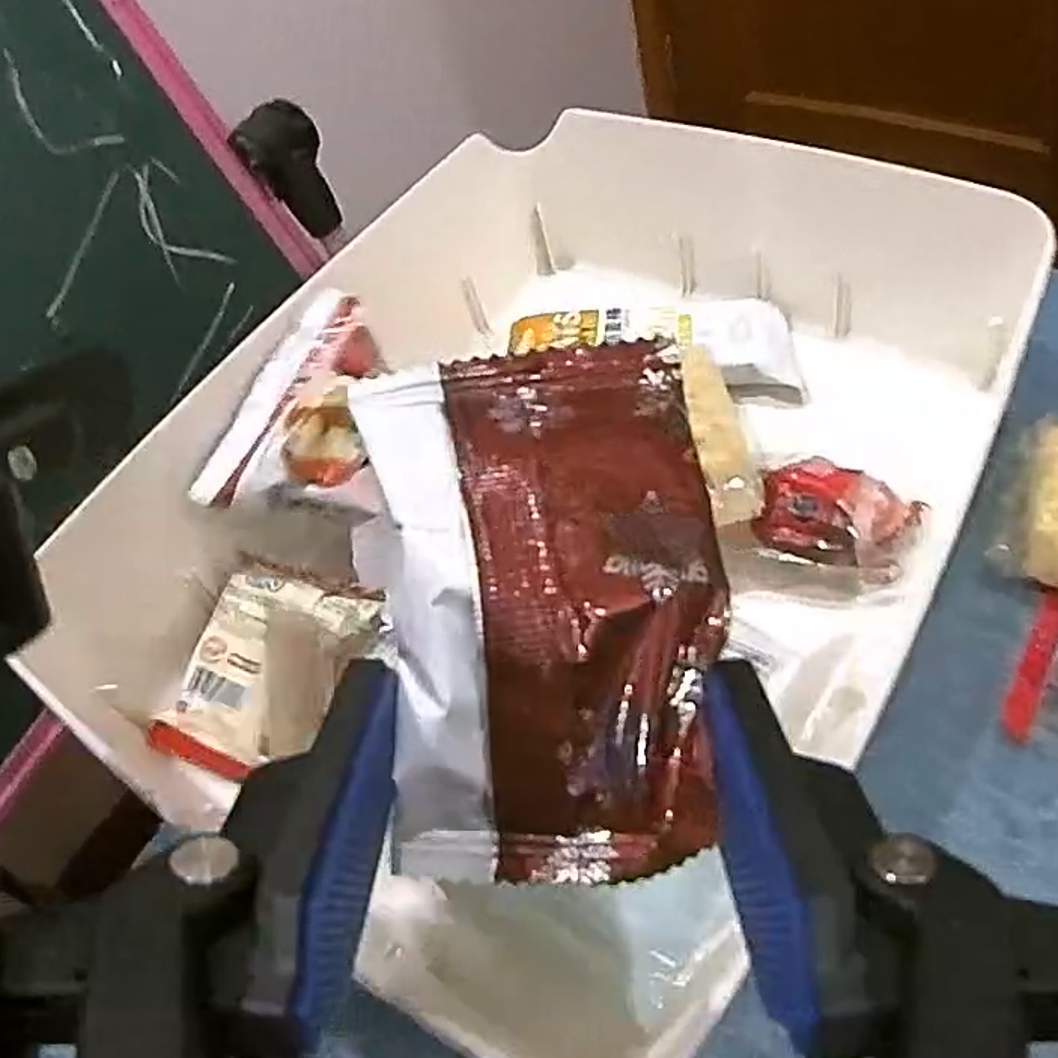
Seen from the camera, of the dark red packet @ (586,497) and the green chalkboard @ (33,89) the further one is the green chalkboard.
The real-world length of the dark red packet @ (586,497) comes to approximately 7.7 cm.
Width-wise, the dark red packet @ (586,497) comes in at 3.4 cm.
